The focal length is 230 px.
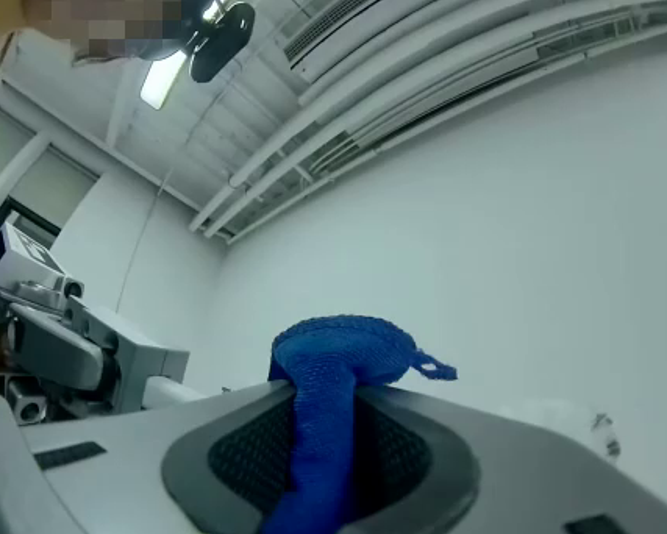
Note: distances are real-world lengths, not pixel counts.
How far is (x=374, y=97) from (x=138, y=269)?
2354 millimetres

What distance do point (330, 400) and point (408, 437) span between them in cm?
3.2

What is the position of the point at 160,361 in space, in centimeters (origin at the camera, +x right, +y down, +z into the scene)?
(-9.9, 5.5, 11.2)

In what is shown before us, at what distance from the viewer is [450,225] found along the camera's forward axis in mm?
910

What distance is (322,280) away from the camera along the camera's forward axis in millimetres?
1273

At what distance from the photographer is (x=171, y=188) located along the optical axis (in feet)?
6.683

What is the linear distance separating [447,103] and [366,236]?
3.249 feet

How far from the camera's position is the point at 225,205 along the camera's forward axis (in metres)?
2.236

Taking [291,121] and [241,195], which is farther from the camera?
[241,195]

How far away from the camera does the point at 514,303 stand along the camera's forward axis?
629 mm

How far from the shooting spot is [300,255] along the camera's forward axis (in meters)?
1.524

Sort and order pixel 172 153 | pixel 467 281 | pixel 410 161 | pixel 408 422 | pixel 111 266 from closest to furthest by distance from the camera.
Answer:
pixel 408 422, pixel 467 281, pixel 410 161, pixel 111 266, pixel 172 153

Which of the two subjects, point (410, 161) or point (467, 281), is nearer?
point (467, 281)

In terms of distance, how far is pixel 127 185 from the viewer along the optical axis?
183.7cm

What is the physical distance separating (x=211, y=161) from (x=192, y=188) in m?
0.488

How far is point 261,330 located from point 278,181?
4.603ft

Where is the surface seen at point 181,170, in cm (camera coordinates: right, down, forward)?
(-153.2, -97.3, 203.8)

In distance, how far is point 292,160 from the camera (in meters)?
1.518

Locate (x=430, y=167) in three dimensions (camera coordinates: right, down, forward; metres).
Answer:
(0.505, -0.515, 1.123)

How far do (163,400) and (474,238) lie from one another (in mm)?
969

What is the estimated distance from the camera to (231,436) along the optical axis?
62mm

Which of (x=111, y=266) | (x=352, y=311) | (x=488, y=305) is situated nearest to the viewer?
(x=488, y=305)

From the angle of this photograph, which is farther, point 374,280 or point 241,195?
point 241,195
